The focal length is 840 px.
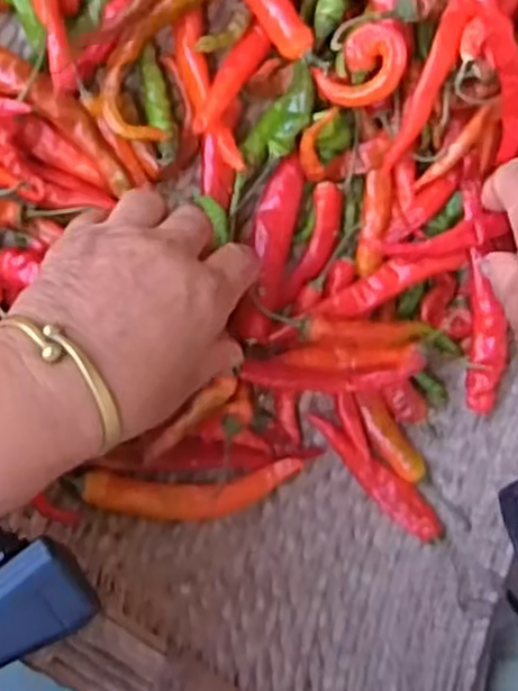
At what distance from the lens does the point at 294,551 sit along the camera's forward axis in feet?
1.358

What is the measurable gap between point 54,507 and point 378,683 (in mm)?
173

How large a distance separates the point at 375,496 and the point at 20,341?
0.691 ft

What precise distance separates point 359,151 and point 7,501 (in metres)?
0.245

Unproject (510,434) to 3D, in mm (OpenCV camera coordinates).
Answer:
(124, 44, 432)

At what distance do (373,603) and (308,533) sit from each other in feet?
0.149

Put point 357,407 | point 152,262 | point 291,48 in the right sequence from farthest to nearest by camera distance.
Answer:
1. point 357,407
2. point 291,48
3. point 152,262

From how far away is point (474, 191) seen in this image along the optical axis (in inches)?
16.33

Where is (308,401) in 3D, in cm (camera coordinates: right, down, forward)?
(2.4, 2.8, 42.9)

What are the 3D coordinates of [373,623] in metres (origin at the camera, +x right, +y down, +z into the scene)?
(0.055, 0.134, 0.410)

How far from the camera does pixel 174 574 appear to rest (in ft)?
1.275

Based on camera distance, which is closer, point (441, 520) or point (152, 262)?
point (152, 262)

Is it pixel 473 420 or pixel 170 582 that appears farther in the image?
pixel 473 420

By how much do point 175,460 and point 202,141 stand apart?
0.157 meters

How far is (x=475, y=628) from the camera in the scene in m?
0.413

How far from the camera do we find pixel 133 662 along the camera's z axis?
34.0 centimetres

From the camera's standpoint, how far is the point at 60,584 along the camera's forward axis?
273mm

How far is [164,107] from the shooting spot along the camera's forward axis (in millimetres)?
400

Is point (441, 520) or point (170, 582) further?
point (441, 520)

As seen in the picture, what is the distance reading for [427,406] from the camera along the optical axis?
1.426ft

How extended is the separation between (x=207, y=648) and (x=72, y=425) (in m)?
0.151

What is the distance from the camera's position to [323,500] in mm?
424

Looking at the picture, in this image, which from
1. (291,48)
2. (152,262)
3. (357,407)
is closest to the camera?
(152,262)
